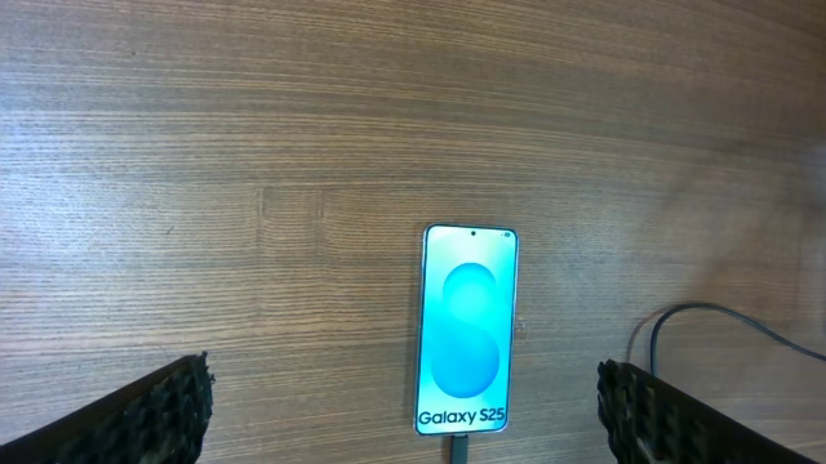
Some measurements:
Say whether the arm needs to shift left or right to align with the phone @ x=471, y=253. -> It's right for the phone @ x=471, y=253.
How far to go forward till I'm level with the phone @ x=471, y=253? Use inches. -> That'd be 7 inches.
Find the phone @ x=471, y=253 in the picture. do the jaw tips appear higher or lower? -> In the picture, the jaw tips appear lower than the phone @ x=471, y=253.
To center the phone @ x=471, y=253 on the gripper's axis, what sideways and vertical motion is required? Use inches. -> Go 2 inches right and 3 inches down.
